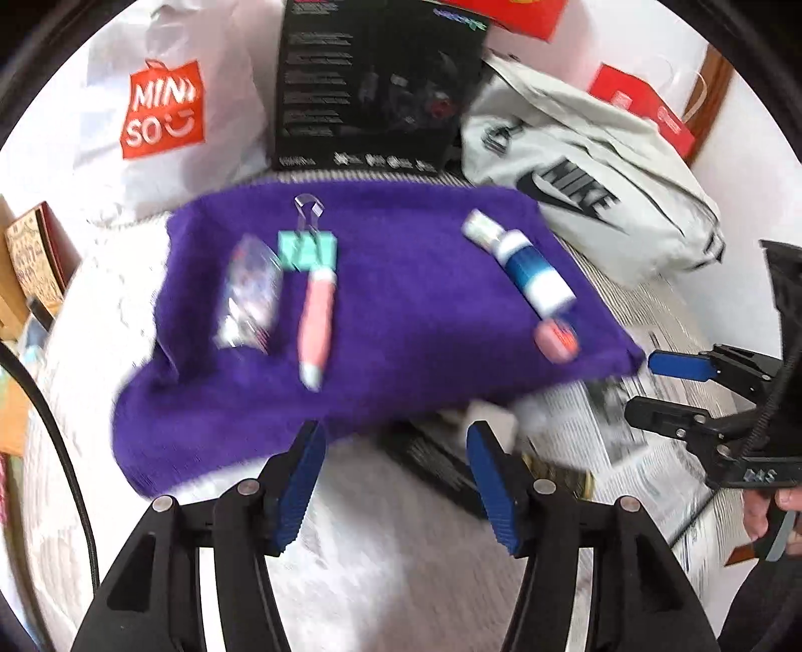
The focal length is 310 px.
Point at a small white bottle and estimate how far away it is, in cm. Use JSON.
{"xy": [480, 228], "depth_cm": 25.9}
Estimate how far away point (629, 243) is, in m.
0.272
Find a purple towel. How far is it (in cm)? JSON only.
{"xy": [401, 271], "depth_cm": 23.7}
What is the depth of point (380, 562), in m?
0.131
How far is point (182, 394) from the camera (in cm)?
13.2
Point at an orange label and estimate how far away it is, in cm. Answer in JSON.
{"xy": [555, 341], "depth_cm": 20.8}
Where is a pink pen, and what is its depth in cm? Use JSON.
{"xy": [317, 326], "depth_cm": 18.2}
